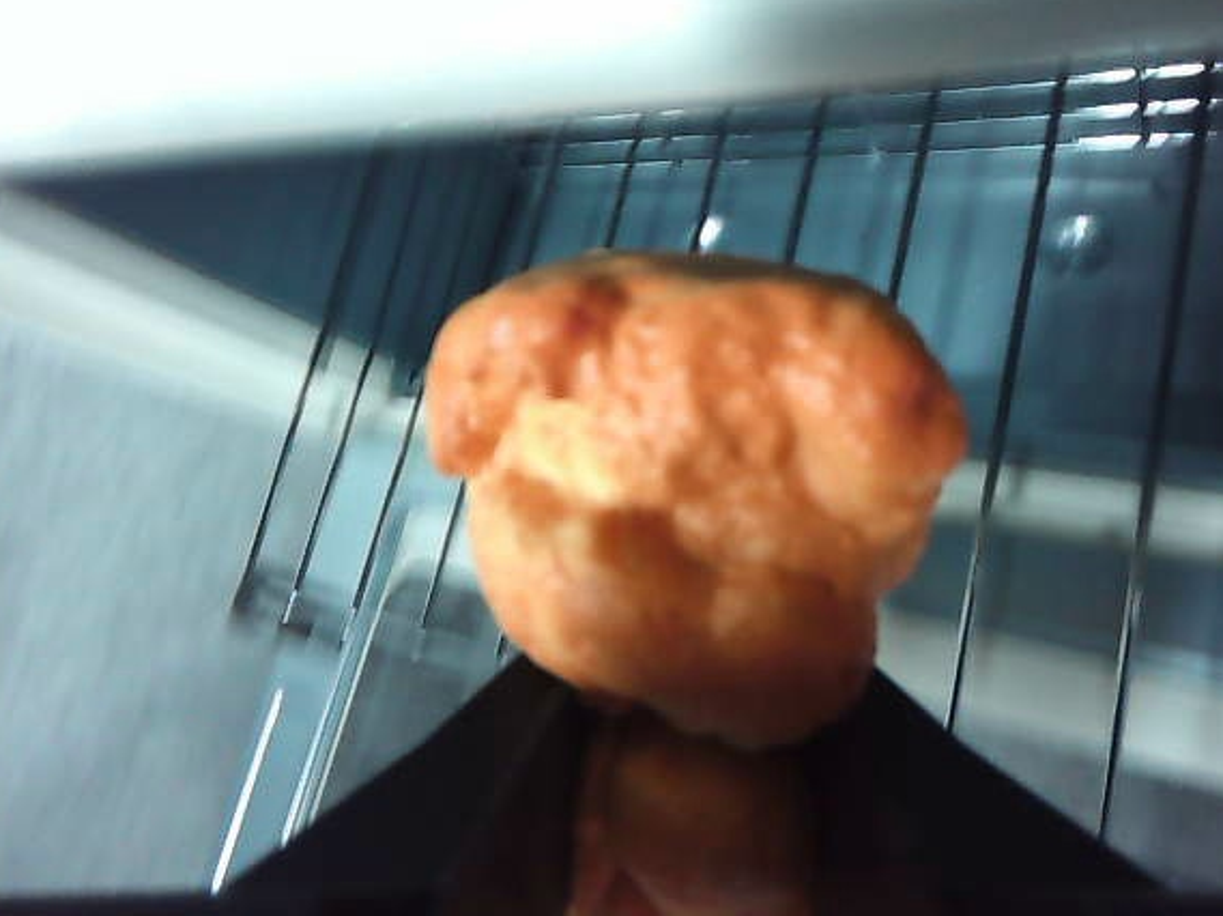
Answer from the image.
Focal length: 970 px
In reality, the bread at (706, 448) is 0.048 meters wide.
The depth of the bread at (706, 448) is 0.080 meters.
